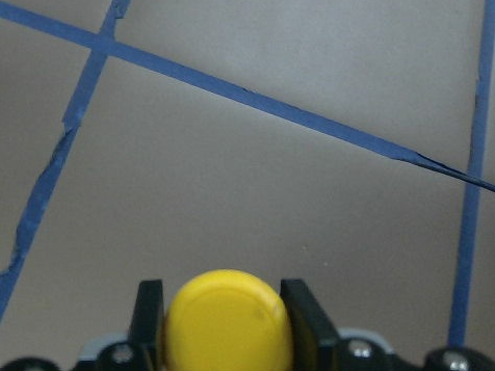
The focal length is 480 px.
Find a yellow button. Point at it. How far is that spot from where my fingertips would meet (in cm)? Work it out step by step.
Where the fingertips would meet: at (222, 312), depth: about 16.0 cm
Yellow button: at (229, 337), depth: about 13.6 cm
Ahead = object depth - fingertip depth = 13.6 - 16.0 = -2.4 cm
Right of the fingertips: about 0.0 cm
Down from the fingertips: about -0.2 cm
Total distance = sqrt(ahead^2 + right^2 + down^2) = sqrt((-2.4)^2 + 0.0^2 + (-0.2)^2) = 2.4 cm
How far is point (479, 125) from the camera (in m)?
0.309
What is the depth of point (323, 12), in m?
0.312
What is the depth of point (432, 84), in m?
0.312
